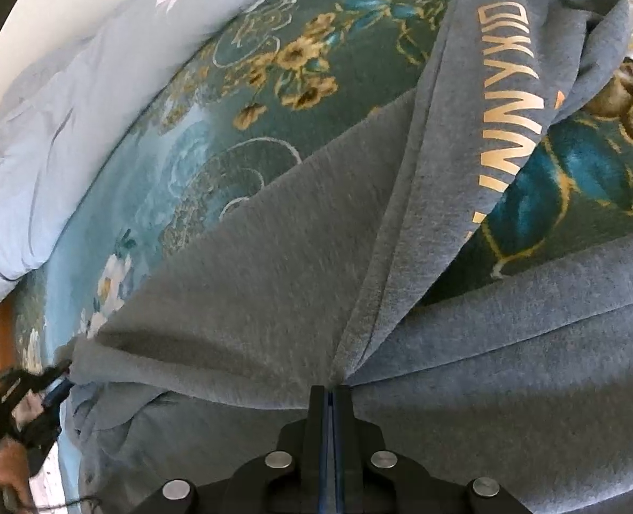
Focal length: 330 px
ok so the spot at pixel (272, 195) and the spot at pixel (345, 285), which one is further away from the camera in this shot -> The spot at pixel (272, 195)
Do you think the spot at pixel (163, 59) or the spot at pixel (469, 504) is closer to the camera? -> The spot at pixel (469, 504)
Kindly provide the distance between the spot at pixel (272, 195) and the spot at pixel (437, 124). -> Roughly 9.1 cm
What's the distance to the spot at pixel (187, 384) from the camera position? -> Roughly 17.0 cm
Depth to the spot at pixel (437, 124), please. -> Roughly 12.3 cm
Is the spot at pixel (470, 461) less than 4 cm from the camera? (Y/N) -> N
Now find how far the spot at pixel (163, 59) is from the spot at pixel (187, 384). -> Roughly 38.3 cm
